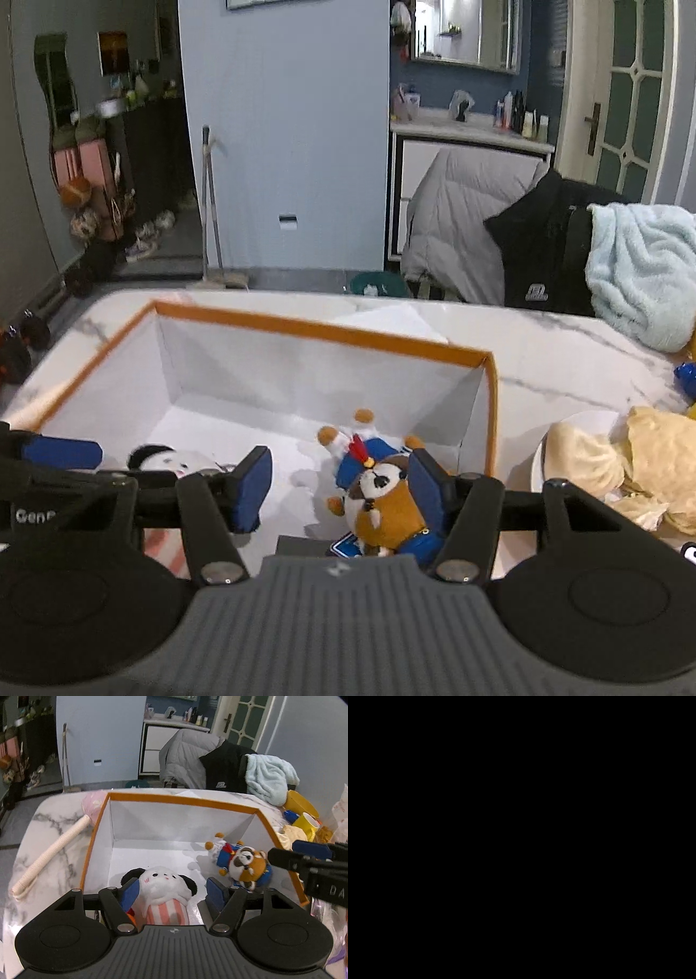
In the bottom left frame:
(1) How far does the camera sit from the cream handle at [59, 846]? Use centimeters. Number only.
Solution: 25
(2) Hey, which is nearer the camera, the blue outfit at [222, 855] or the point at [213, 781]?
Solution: blue outfit at [222, 855]
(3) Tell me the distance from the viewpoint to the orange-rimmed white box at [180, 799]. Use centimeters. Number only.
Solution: 27
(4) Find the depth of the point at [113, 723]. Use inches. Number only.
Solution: 47
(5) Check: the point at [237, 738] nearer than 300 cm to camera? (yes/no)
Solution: Yes
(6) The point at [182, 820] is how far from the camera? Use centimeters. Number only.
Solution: 31
